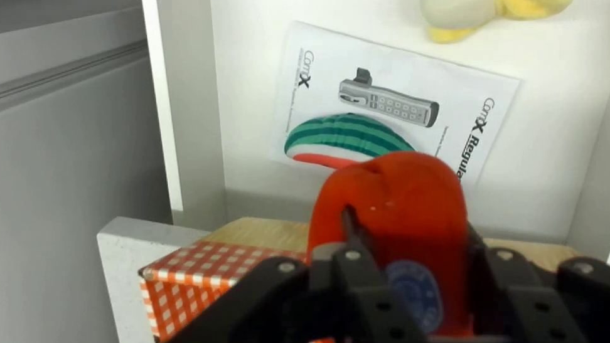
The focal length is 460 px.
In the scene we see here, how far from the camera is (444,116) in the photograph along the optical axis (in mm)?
438

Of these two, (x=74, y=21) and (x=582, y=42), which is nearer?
(x=582, y=42)

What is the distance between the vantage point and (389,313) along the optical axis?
0.095 m

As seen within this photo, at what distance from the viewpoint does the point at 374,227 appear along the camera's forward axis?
0.155m

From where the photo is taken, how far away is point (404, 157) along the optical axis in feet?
0.595

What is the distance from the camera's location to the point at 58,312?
474mm

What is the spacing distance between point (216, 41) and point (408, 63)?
0.196 metres

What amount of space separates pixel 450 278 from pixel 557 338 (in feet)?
0.191

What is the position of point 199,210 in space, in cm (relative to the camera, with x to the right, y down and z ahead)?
(-11.0, 4.1, 48.6)

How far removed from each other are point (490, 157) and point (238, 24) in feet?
0.919

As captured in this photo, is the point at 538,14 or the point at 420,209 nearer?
the point at 420,209

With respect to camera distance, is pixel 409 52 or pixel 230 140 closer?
pixel 409 52

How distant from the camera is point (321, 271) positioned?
0.128 meters

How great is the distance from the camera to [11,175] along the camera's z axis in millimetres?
403

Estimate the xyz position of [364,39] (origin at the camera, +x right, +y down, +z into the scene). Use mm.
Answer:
(56, -124, 432)

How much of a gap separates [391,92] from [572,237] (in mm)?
225

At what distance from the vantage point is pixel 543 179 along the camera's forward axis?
0.439 metres

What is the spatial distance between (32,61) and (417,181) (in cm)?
38.8

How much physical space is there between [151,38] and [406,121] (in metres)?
0.244

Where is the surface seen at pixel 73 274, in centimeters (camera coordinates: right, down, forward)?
(-24.3, 10.9, 48.9)

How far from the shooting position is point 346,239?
145 millimetres

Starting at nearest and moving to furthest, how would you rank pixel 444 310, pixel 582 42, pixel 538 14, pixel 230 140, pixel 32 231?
pixel 444 310 → pixel 538 14 → pixel 582 42 → pixel 32 231 → pixel 230 140

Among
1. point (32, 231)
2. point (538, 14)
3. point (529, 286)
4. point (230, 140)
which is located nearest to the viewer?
point (529, 286)
